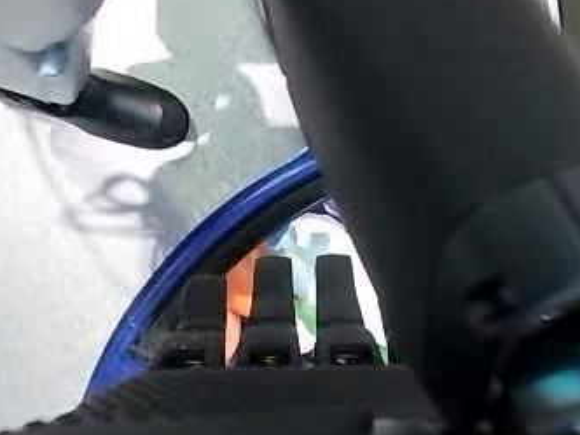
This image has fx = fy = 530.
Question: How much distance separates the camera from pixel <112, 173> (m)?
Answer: 0.59 m

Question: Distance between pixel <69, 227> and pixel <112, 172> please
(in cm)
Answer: 8 cm

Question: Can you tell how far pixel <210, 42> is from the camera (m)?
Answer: 0.57 m

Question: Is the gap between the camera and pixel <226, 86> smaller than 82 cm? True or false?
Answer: true

